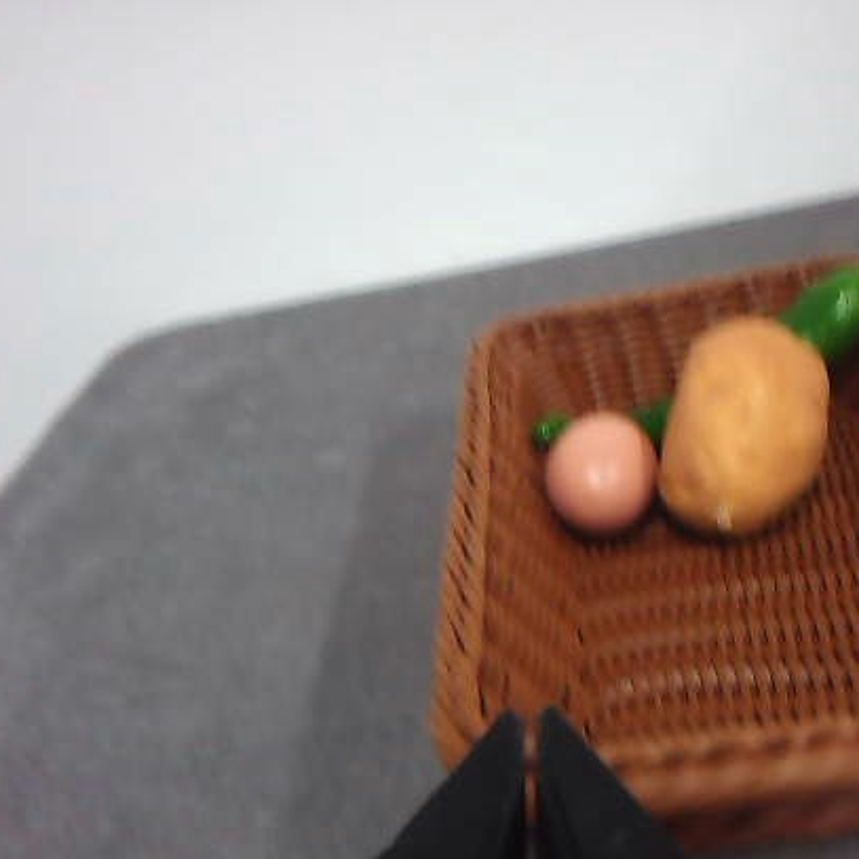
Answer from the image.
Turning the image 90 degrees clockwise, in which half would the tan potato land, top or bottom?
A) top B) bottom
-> B
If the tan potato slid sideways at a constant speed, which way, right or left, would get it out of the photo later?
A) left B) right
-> A
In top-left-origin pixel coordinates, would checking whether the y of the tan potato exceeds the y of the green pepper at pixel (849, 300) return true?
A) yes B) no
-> A
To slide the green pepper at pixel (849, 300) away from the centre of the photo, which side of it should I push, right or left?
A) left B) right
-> A
